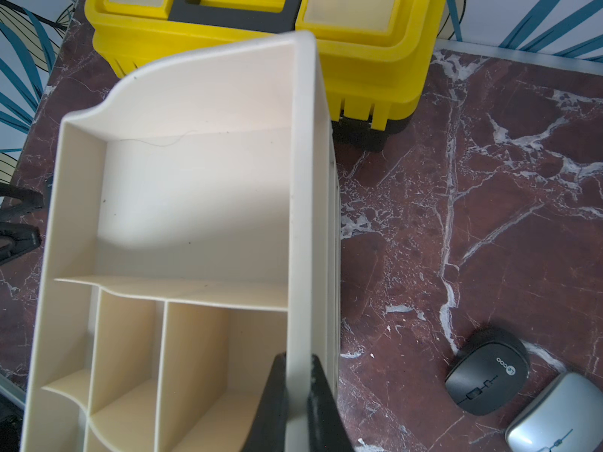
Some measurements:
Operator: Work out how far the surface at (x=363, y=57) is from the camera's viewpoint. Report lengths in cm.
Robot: 19.5 cm
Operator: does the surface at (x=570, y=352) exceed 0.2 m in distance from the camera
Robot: yep
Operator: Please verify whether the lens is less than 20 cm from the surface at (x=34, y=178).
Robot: nope
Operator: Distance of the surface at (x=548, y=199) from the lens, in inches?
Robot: 12.8 in
